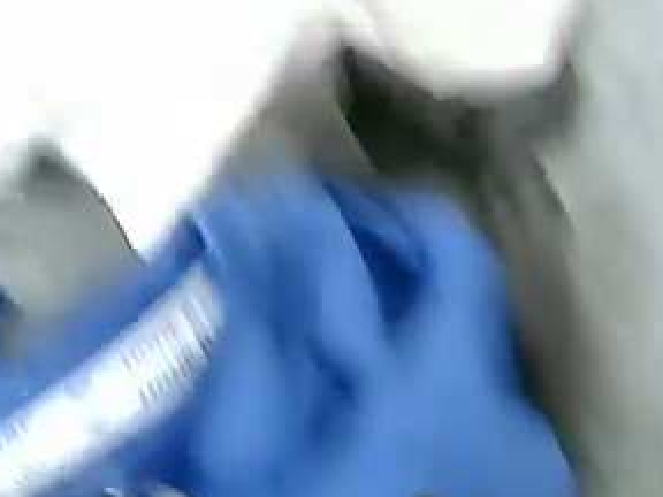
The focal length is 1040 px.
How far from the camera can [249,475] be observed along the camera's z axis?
7.99 inches

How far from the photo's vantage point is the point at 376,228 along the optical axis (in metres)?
0.214

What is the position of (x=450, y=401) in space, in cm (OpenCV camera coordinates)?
(2.2, 2.9, 20.1)

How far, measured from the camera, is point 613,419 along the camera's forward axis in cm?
24.9

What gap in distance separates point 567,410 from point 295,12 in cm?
11.8

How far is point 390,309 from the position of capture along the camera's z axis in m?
0.212

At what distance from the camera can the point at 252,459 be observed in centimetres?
20.2

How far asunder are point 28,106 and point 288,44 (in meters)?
0.070

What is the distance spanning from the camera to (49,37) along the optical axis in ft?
0.922

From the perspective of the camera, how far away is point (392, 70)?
267 millimetres

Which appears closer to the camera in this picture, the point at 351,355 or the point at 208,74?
the point at 351,355

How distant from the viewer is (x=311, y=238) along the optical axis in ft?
0.696

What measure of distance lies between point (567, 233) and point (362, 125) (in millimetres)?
56

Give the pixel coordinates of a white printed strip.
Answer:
[42,440]

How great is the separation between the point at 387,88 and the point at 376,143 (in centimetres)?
1.4

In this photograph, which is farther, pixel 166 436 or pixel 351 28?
pixel 351 28

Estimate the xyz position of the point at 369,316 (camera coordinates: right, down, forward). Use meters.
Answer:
(0.007, 0.013, 0.207)

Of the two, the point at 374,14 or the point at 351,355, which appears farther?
the point at 374,14
